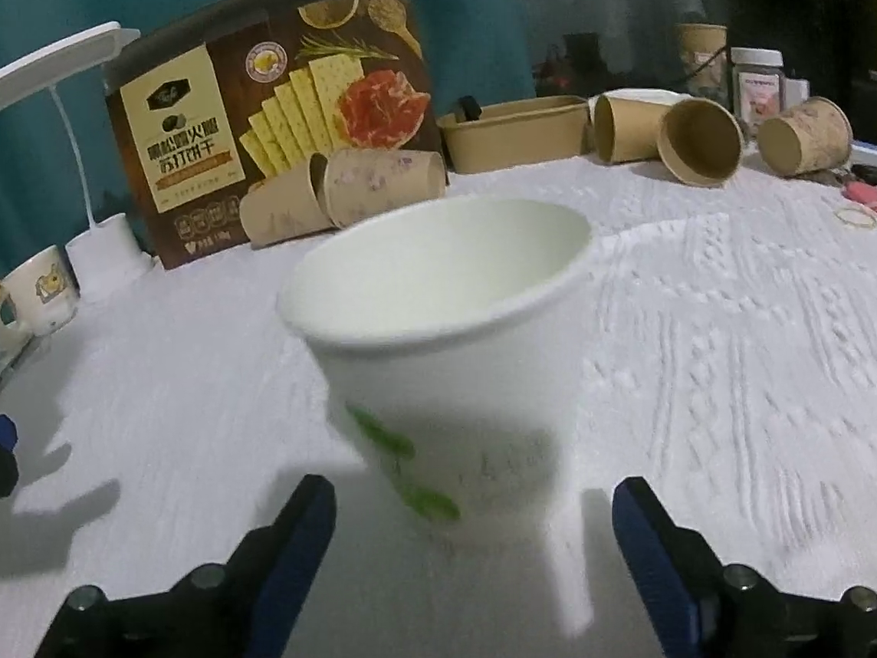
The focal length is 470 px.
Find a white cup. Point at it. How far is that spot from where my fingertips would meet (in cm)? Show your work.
Where the fingertips would meet: at (474, 485), depth: about 12.9 cm
White cup: at (448, 339), depth: about 7.7 cm
Ahead = object depth - fingertip depth = 7.7 - 12.9 = -5.2 cm
Right of the fingertips: about -0.5 cm
Down from the fingertips: about -3.9 cm
Straight-line distance = sqrt(ahead^2 + right^2 + down^2) = sqrt((-5.2)^2 + (-0.5)^2 + (-3.9)^2) = 6.5 cm
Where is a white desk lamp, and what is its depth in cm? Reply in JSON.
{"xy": [103, 256], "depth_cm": 42.8}
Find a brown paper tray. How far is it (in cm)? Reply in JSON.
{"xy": [546, 128], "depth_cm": 44.2}
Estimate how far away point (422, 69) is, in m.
0.384
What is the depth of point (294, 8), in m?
0.324
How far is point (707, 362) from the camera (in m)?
0.175
